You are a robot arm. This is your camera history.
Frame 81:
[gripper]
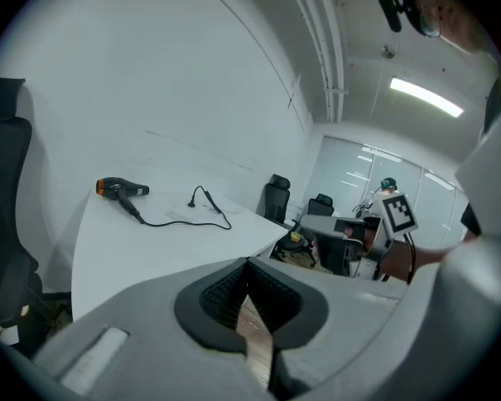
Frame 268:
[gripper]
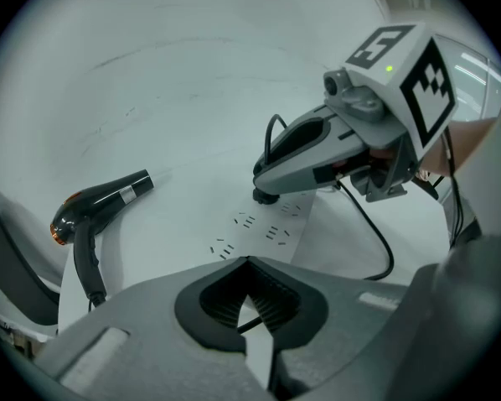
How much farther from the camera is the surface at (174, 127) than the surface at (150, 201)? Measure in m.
0.039 m.
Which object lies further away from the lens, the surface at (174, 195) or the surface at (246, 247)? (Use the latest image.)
The surface at (174, 195).
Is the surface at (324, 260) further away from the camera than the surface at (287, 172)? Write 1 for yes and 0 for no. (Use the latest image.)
1
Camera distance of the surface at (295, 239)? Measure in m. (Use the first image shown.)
1.538 m.
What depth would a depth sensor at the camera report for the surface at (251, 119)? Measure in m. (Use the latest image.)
0.350 m.
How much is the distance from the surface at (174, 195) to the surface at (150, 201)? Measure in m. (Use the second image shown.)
0.056 m.
